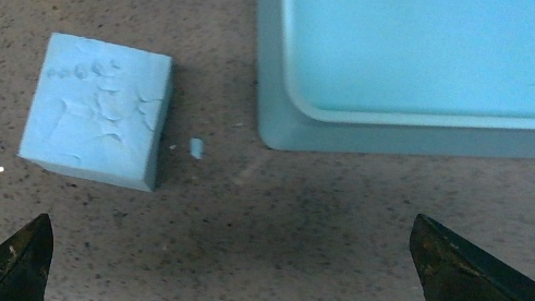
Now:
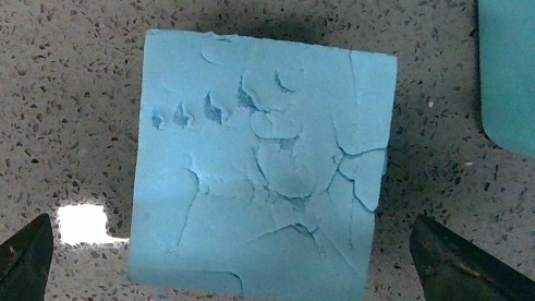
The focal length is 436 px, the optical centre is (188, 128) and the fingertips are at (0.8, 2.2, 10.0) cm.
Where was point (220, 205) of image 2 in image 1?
[75, 120]
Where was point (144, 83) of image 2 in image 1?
[46, 56]
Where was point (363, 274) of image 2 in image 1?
[144, 162]
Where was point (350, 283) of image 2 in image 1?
[136, 166]
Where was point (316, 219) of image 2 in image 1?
[124, 131]
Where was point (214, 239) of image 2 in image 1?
[68, 137]
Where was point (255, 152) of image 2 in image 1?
[96, 95]
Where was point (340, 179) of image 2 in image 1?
[138, 112]
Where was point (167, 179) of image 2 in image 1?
[49, 103]
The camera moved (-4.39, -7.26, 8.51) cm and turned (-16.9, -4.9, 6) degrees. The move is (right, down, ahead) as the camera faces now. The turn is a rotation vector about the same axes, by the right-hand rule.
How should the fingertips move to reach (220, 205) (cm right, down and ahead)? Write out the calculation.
Same point in image 1: (75, 120)
Lens distortion: small
Corrected for the turn = (75, 120) rotated by (16.9, 4.9, -6) degrees = (103, -1)
Shift in y = -1 - 205 = -206 px
Pixels from centre = -1 - 128 = -129 px
Depth = (focal length · move down - pixels from centre · move ahead) / shift = (436 · (-7.26) - (-129) · 8.51) / (-206) = (-3165.36 - (-1097.79)) / (-206) = -2067.57 / (-206) = 10.0 cm
Right of the camera = (x - centre x) · depth / focal length = (220 - 188) · 10.0 / 436 = 0.7 cm
Down from the camera = (y - centre y) · depth / focal length = (205 - 128) · 10.0 / 436 = 1.8 cm
Offset = (right, down, depth) - fingertips = (0.7, 1.8, 10.0) - (0.8, 2.2, 10.0) = (-0.1, -0.4, 0.0) cm
Would closing now pinch that exact spot? yes
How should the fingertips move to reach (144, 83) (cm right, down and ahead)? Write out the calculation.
Same point in image 1: (46, 56)
Lens distortion: small
Corrected for the turn = (46, 56) rotated by (16.9, 4.9, -6) degrees = (61, -68)
Shift in y = -68 - 83 = -151 px
Pixels from centre = -68 - 128 = -196 px
Depth = (focal length · move down - pixels from centre · move ahead) / shift = (436 · (-7.26) - (-196) · 8.51) / (-151) = (-3165.36 - (-1667.96)) / (-151) = -1497.4 / (-151) = 9.9 cm
Right of the camera = (x - centre x) · depth / focal length = (144 - 188) · 9.9 / 436 = -1.0 cm
Down from the camera = (y - centre y) · depth / focal length = (83 - 128) · 9.9 / 436 = -1.0 cm
Offset = (right, down, depth) - fingertips = (-1.0, -1.0, 9.9) - (0.8, 2.2, 10.0) = (-1.8, -3.2, -0.1) cm
Would closing now pinch that exact spot? no
